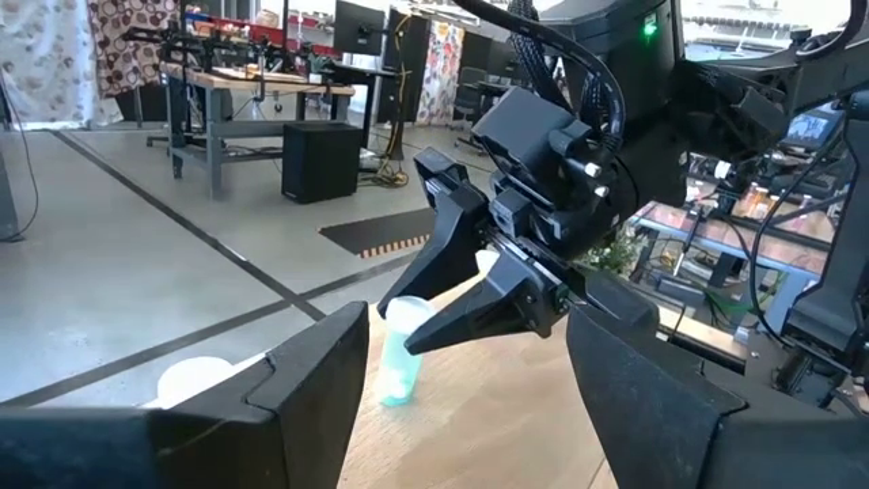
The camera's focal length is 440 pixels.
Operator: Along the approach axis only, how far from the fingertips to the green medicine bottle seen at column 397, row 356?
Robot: roughly 11.6cm
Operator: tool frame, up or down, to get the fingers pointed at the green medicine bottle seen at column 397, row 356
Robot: down
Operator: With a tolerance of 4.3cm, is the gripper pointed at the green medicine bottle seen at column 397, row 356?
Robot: no
